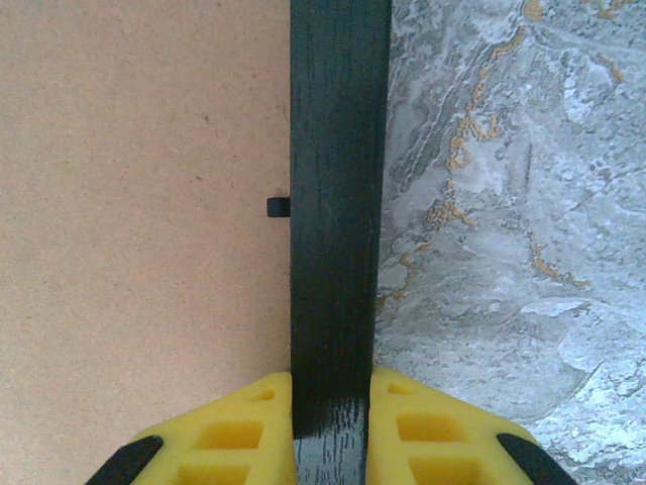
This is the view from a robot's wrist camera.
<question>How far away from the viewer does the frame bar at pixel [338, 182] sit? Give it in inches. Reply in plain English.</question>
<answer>The distance from the camera to the frame bar at pixel [338, 182] is 3.0 inches.</answer>
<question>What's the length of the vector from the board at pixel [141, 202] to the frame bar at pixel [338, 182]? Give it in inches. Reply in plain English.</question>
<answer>Taking depth into account, the board at pixel [141, 202] and the frame bar at pixel [338, 182] are 2.5 inches apart.</answer>
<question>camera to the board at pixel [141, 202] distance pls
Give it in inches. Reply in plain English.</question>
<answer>The board at pixel [141, 202] lies at roughly 4.4 inches from the camera.</answer>
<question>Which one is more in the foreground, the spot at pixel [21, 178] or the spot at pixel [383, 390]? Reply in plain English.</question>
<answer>Of the two, the spot at pixel [21, 178] and the spot at pixel [383, 390], the one nearest the camera is the spot at pixel [383, 390].</answer>
